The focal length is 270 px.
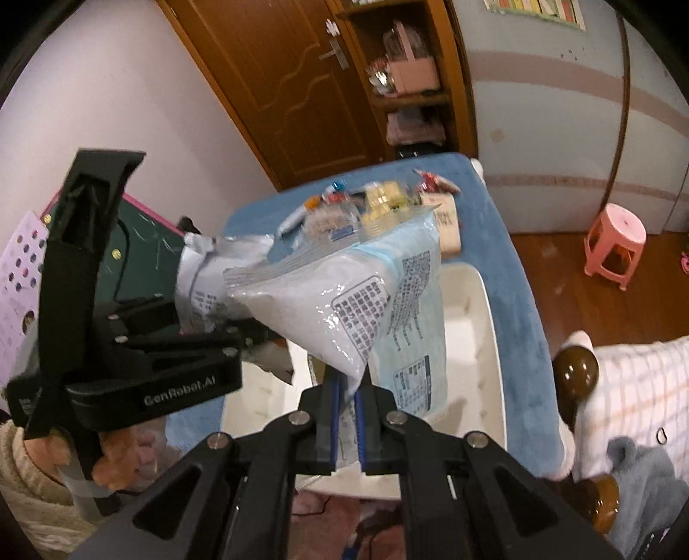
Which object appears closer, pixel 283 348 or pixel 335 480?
pixel 283 348

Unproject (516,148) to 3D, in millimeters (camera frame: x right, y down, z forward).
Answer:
(656, -567, 728)

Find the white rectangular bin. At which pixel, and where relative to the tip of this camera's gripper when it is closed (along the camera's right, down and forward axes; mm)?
(478, 327), offset (164, 0, 166)

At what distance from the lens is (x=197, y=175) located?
1.123 meters

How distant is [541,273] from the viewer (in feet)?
3.164

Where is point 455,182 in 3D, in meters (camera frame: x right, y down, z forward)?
(0.229, -0.239, 0.475)

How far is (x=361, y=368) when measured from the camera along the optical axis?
10.4 cm

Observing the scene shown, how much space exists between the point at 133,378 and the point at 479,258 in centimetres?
42.5

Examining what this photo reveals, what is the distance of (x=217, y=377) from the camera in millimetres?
99

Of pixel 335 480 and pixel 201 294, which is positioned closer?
pixel 201 294

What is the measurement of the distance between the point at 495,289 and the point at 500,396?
18.7 centimetres

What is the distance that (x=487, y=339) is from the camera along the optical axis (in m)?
0.255

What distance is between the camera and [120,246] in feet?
1.977

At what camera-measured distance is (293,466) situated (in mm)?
63

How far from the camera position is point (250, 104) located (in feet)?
4.034

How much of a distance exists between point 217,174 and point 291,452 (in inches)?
61.76

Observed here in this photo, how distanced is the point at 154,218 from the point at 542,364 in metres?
1.078

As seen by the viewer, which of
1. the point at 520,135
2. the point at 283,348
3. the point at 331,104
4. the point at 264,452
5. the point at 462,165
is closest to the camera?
the point at 264,452
